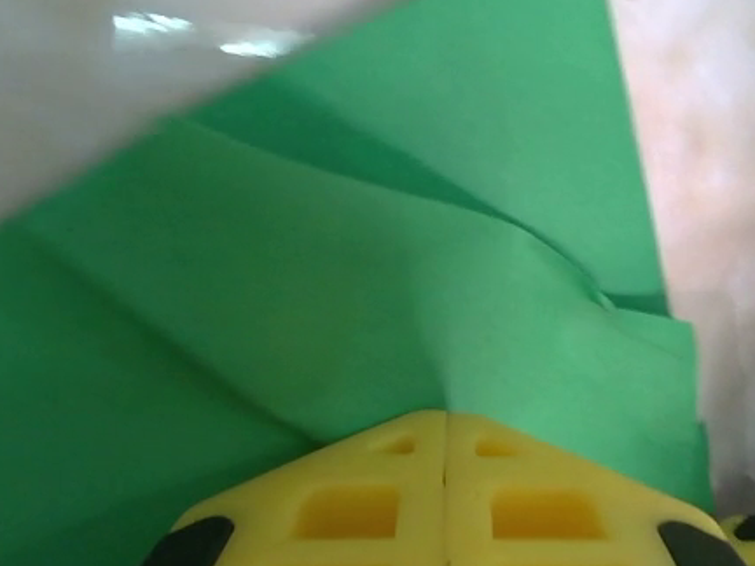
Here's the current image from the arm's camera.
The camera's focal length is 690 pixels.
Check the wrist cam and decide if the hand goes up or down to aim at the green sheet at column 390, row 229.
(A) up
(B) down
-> A
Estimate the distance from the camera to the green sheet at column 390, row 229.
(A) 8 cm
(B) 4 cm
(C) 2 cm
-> A
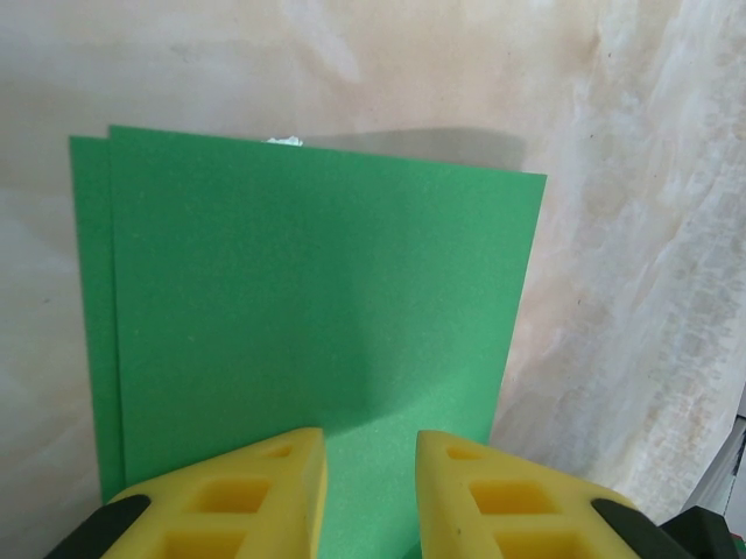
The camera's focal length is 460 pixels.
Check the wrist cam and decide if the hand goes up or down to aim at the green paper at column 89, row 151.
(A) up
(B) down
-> A
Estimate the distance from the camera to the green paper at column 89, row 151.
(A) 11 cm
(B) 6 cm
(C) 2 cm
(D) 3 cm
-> B
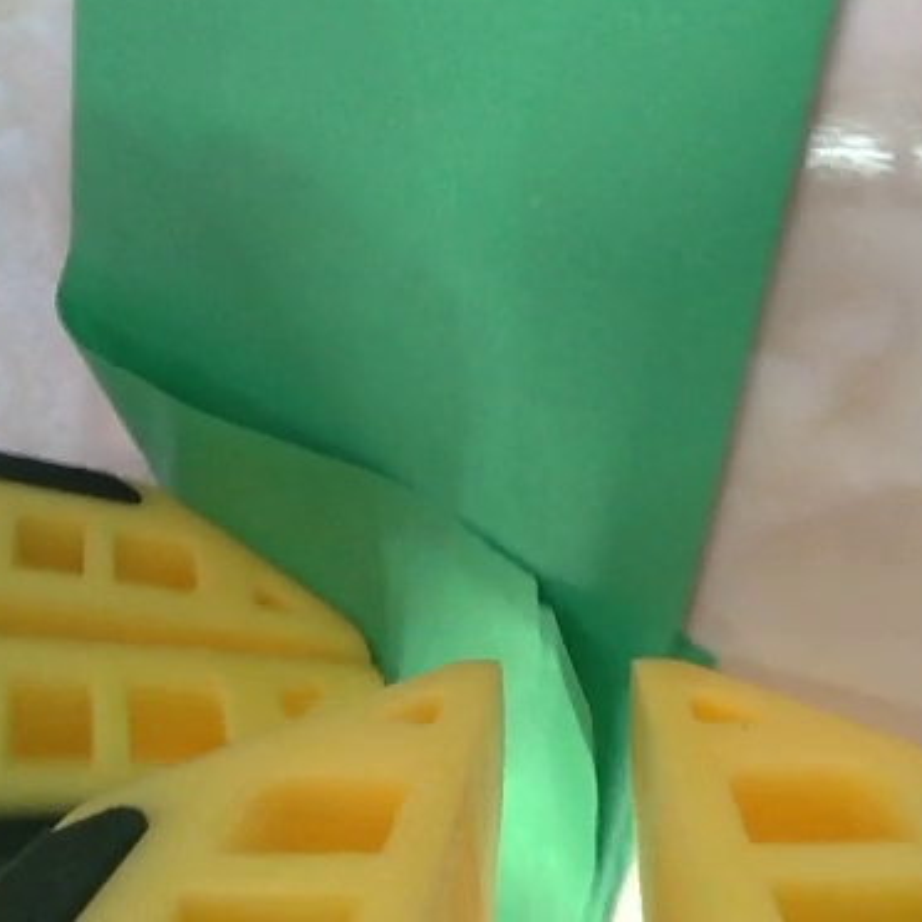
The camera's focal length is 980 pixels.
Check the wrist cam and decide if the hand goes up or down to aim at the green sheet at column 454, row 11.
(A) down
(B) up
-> B
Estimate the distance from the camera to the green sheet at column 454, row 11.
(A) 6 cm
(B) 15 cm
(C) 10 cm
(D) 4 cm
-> C
